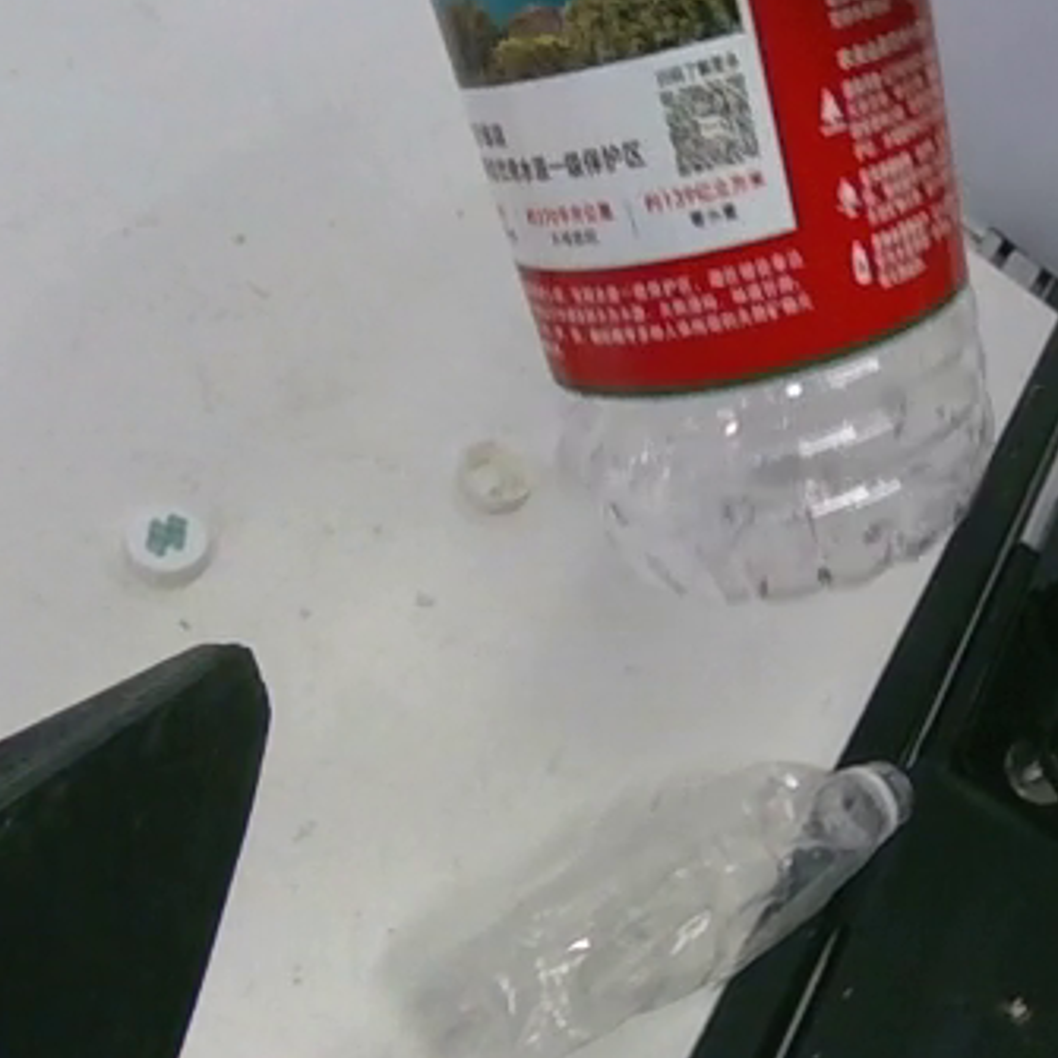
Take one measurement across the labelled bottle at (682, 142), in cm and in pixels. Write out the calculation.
Actual size ~ 6.1 cm
Opposite edges: (495, 198), (937, 68)
Size in the image = sqrt((937 - 495)**2 + (198 - 68)**2) = 461 px
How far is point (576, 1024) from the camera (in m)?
0.472
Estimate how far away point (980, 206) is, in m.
0.863
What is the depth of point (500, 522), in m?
0.566
